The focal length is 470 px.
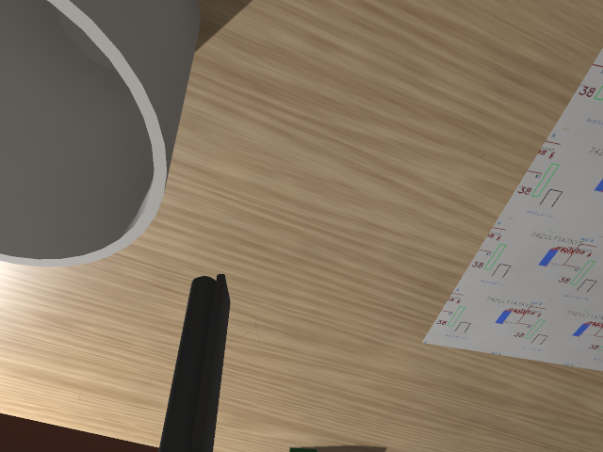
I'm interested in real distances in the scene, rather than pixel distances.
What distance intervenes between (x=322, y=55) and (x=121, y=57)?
11.6 cm

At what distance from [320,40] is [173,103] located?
92 mm

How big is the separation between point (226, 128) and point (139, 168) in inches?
3.03

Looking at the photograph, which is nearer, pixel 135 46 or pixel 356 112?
pixel 135 46

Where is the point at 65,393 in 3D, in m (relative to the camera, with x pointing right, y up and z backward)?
(-0.187, -0.133, -0.375)

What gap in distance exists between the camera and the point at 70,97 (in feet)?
0.58

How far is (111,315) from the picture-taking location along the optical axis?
310mm

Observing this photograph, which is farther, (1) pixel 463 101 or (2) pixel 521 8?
(1) pixel 463 101

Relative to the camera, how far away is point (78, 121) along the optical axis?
17.3 centimetres

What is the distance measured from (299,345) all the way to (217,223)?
4.55 inches

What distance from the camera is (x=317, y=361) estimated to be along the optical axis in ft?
1.10

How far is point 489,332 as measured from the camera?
307mm

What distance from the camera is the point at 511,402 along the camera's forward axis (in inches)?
14.20

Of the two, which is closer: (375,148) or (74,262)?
(74,262)

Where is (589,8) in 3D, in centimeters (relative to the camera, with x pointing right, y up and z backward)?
(11.0, 8.3, -18.0)

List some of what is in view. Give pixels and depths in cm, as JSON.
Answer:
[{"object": "cup", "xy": [88, 121], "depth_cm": 17.5}]

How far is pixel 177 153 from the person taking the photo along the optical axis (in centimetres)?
22.8

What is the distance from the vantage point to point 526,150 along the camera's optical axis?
220 mm
